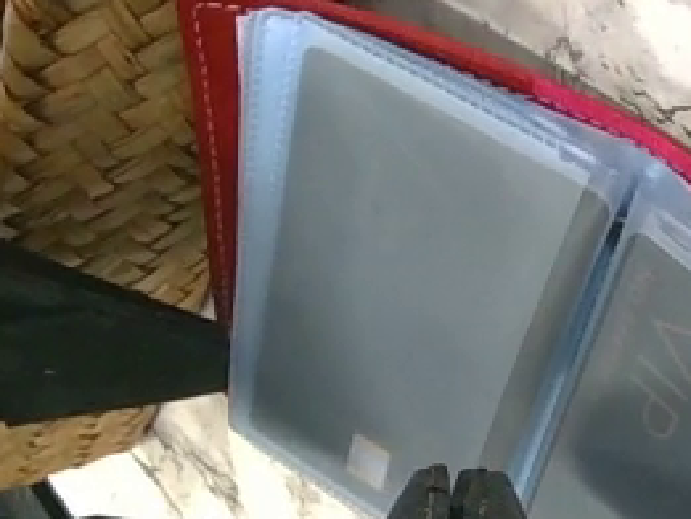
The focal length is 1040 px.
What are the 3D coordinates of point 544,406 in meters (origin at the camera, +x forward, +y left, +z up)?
(0.159, -0.031, -0.023)

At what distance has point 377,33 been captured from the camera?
16.3 centimetres

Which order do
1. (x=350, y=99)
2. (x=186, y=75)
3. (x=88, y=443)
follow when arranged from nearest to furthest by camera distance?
(x=350, y=99), (x=186, y=75), (x=88, y=443)

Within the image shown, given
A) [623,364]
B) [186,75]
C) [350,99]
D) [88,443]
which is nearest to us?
[623,364]

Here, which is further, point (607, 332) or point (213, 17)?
point (213, 17)

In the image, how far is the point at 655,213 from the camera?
13.5cm

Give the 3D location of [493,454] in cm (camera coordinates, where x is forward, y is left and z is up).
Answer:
(17.1, -2.5, -3.3)

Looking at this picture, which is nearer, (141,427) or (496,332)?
(496,332)

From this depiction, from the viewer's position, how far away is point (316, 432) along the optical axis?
20.2 cm

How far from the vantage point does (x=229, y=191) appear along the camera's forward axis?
0.637 feet

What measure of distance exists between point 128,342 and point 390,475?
0.05 meters

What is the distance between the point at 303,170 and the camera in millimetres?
176

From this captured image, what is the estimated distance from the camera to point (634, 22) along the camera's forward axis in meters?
0.15

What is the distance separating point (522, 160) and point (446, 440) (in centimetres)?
5.6

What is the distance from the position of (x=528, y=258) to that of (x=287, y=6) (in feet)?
0.18

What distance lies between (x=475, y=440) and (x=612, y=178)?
55mm

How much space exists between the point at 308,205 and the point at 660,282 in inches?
2.59

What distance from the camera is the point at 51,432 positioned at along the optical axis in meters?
0.29

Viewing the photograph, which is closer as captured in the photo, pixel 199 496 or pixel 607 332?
pixel 607 332

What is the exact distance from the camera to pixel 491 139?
0.492 feet

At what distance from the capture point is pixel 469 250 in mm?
159

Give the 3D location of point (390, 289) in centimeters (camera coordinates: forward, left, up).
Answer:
(17.4, -0.8, -0.5)

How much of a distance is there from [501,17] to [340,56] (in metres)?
0.03
